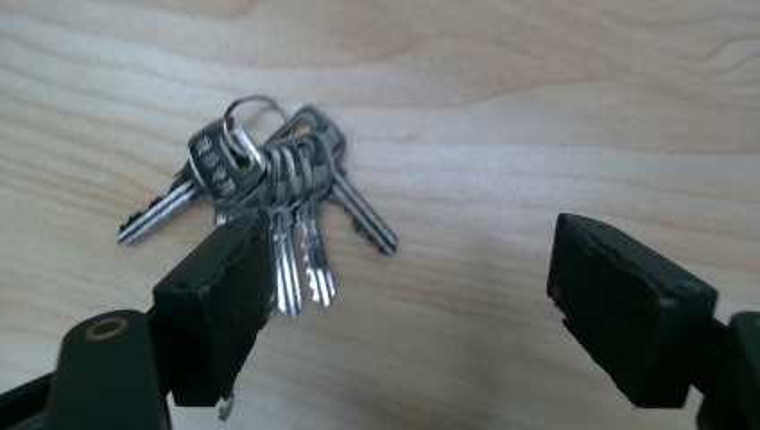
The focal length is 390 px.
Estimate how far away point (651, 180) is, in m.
0.12
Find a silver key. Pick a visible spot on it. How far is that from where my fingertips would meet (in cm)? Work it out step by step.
Where the fingertips would meet: at (410, 237), depth ≈ 11.2 cm
Silver key: at (219, 174), depth ≈ 11.4 cm
Ahead = object depth − fingertip depth = 11.4 − 11.2 = 0.2 cm
Right of the fingertips ≈ -5.6 cm
Down from the fingertips ≈ -1.8 cm
Straight-line distance = √(ahead² + right² + down²) = √(0.2² + (-5.6)² + (-1.8)²) = 5.9 cm
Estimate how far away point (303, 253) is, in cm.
11.8
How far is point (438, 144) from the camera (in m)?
0.12
